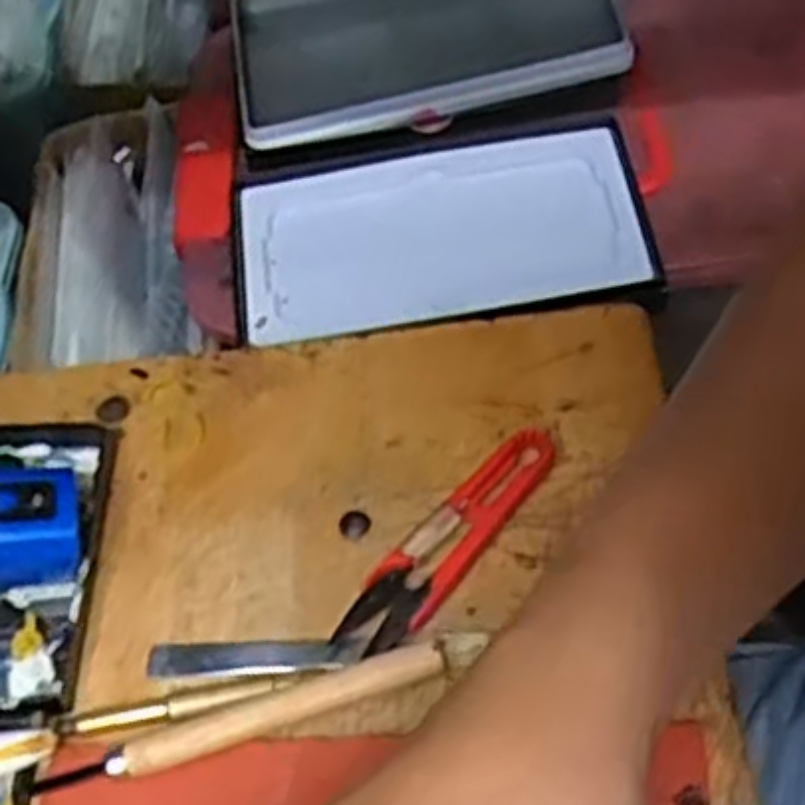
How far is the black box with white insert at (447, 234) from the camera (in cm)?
51.1
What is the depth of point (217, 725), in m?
0.36
